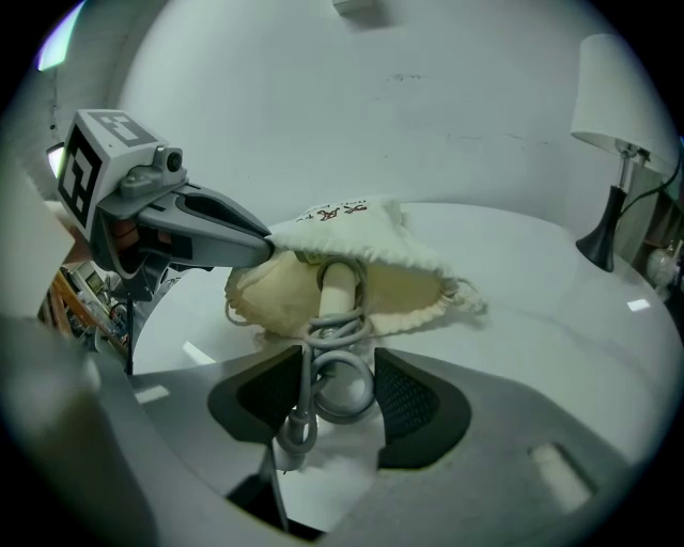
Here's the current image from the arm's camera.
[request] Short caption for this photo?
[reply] Grippers working at a white table
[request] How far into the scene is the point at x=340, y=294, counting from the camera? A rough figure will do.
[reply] 12 cm
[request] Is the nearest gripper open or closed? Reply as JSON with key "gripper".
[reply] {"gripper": "open"}
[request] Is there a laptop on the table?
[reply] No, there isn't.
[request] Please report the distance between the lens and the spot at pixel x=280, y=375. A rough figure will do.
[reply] 7 cm
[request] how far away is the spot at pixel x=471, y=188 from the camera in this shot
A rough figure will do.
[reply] 32 cm
